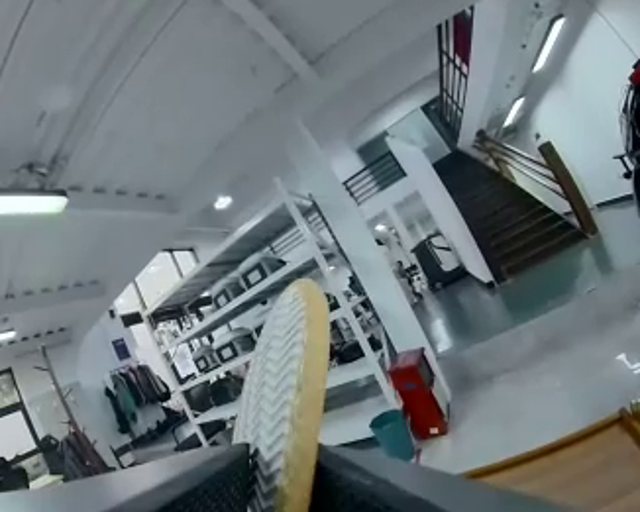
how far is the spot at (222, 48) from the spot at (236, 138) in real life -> 3.0 ft
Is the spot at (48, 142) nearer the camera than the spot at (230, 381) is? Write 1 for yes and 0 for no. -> 1
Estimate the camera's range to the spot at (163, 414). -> 15.7 ft
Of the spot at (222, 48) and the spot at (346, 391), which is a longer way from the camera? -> The spot at (346, 391)
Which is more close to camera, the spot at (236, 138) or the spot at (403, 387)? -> The spot at (403, 387)
